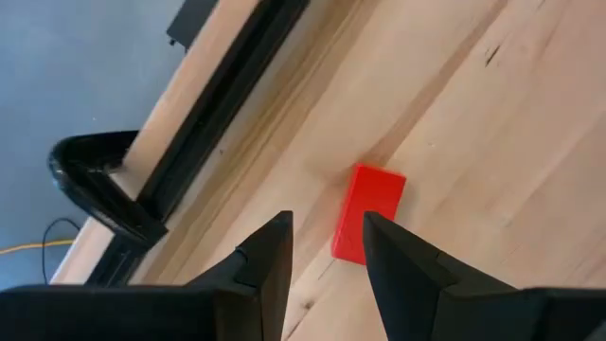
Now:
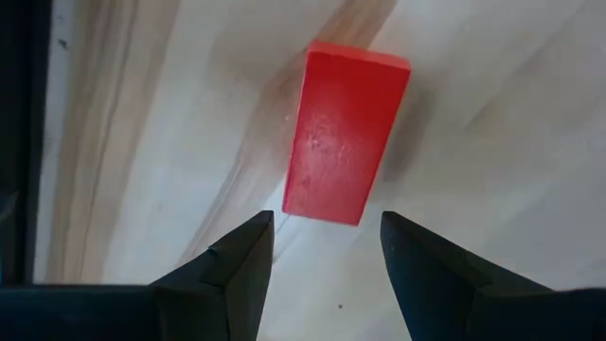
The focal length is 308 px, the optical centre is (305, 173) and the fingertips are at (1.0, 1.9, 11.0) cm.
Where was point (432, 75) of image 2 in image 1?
[415, 182]
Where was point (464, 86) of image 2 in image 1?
[432, 189]
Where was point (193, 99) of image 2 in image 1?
[287, 186]
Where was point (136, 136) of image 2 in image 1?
[242, 206]
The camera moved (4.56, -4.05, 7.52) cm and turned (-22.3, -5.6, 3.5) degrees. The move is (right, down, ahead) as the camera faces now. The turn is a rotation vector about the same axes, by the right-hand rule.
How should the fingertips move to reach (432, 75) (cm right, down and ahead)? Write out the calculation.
In image 1: (415, 182)
Lens distortion: small
Without the rotation = (415, 182) rotated by (22.3, 5.6, -3.5) degrees = (457, 46)
Shift in y = 46 - 75 = -29 px
Pixels from centre = 46 - 173 = -127 px
Depth = (focal length * move down - pixels from centre * move ahead) / shift = (308 * (-4.05) - (-127) * 7.52) / (-29) = (-1247.4 - (-955.04)) / (-29) = -292.36 / (-29) = 10.1 cm
Right of the camera = (x - centre x) * depth / focal length = (432 - 305) * 10.1 / 308 = 4.2 cm
Down from the camera = (y - centre y) * depth / focal length = (75 - 173) * 10.1 / 308 = -3.2 cm
From the fingertips = (right, down, depth) - fingertips = (4.2, -3.2, 10.1) - (1.0, 1.9, 11.0) = (3.2, -5.1, -0.9) cm
Between the fingers? no
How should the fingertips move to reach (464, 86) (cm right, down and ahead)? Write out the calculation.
In image 1: (432, 189)
Lens distortion: small
Without the rotation = (432, 189) rotated by (22.3, 5.6, -3.5) degrees = (476, 53)
Shift in y = 53 - 86 = -33 px
Pixels from centre = 53 - 173 = -120 px
Depth = (focal length * move down - pixels from centre * move ahead) / shift = (308 * (-4.05) - (-120) * 7.52) / (-33) = (-1247.4 - (-902.4)) / (-33) = -345 / (-33) = 10.5 cm
Right of the camera = (x - centre x) * depth / focal length = (464 - 305) * 10.5 / 308 = 5.4 cm
Down from the camera = (y - centre y) * depth / focal length = (86 - 173) * 10.5 / 308 = -3.0 cm
From the fingertips = (right, down, depth) - fingertips = (5.4, -3.0, 10.5) - (1.0, 1.9, 11.0) = (4.4, -4.9, -0.5) cm
Between the fingers? no
